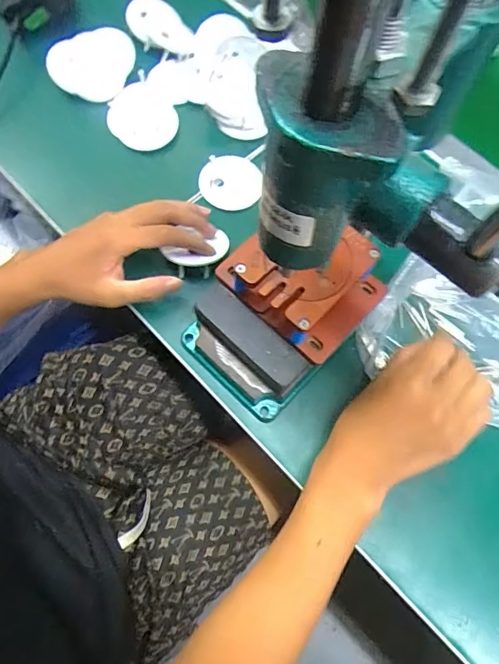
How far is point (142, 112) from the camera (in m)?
0.483
